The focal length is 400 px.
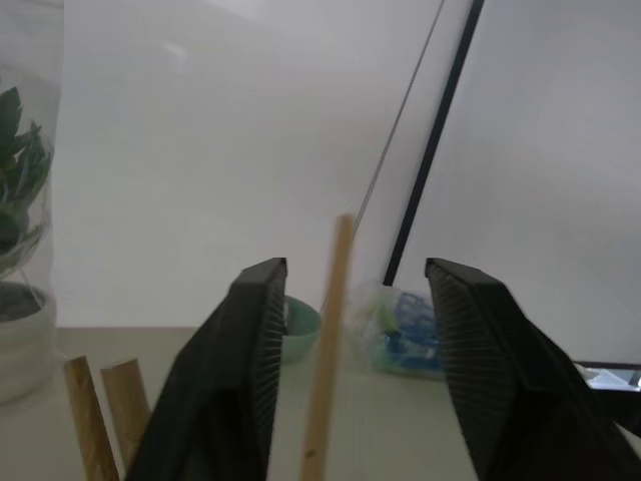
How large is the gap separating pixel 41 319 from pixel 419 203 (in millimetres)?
816

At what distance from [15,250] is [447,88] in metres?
0.88

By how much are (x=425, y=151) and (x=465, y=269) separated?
910mm

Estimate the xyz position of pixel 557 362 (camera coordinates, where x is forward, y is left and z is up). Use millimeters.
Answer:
(65, -39, -20)

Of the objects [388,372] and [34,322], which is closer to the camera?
[34,322]

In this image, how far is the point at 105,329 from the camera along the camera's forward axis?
468 mm

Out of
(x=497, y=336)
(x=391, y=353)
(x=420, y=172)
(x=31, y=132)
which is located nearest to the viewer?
(x=497, y=336)

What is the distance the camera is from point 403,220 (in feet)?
3.25

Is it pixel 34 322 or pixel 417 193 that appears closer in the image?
pixel 34 322

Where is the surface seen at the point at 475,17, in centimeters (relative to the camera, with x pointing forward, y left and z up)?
(86.7, -34.0, 49.8)

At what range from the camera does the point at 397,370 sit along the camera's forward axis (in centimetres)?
55.9

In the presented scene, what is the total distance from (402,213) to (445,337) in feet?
3.02

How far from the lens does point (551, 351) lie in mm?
66

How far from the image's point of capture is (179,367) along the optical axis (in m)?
0.07

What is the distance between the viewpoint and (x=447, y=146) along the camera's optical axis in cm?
95.4

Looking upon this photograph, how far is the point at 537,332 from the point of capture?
0.07 m

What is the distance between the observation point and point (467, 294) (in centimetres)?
7.6

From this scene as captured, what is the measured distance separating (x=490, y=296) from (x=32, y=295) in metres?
0.41

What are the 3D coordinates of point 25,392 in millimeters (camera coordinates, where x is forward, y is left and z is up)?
(355, 266, -135)

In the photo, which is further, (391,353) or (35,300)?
(391,353)

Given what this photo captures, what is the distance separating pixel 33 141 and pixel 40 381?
0.741 ft

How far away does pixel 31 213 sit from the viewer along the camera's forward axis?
322 millimetres

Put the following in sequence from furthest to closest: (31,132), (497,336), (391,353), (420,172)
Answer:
(420,172) → (391,353) → (31,132) → (497,336)
